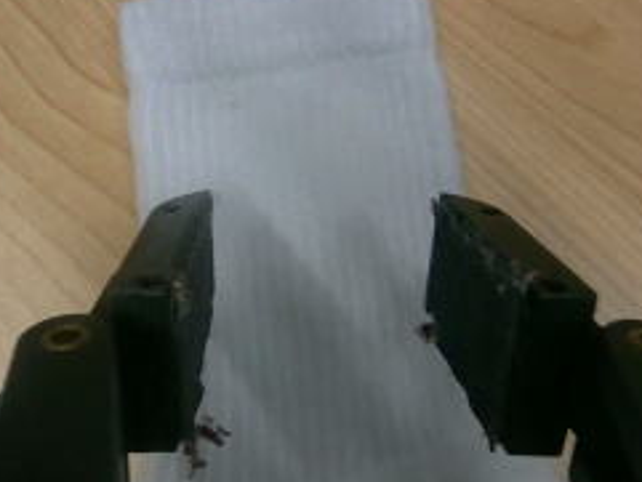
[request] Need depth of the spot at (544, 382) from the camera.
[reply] 2.9 in
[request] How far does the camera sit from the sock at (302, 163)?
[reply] 5.1 in
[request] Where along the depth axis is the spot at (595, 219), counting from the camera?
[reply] 5.2 in
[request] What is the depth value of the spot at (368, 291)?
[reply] 4.9 in
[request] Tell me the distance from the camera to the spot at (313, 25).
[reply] 5.3 in
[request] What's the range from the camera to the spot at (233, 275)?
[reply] 4.8 in
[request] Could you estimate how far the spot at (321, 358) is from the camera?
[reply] 4.8 in
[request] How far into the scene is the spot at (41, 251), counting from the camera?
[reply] 4.7 in
